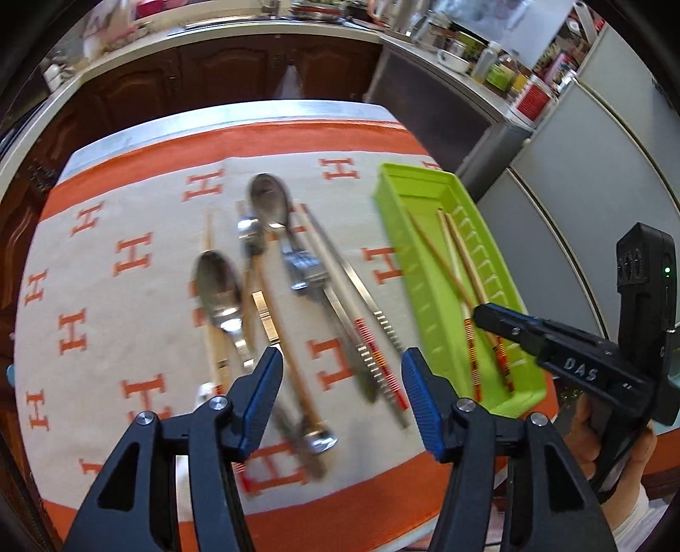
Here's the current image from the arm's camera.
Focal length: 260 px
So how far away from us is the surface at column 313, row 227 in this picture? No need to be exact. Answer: about 268 mm
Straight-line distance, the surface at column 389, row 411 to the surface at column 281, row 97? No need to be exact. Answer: about 1008 mm
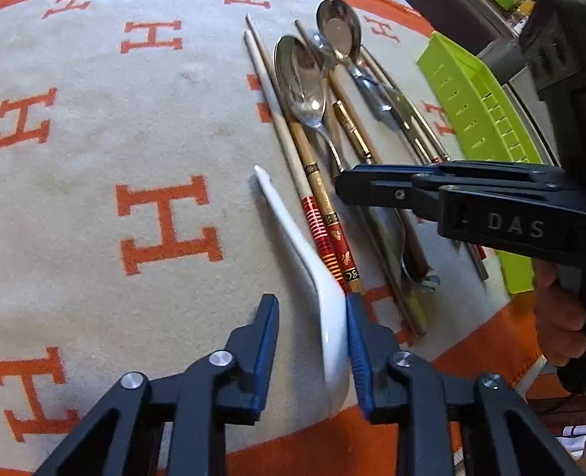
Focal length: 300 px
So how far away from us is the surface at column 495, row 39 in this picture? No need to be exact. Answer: about 481 mm
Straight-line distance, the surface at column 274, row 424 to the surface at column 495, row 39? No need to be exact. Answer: about 855 mm
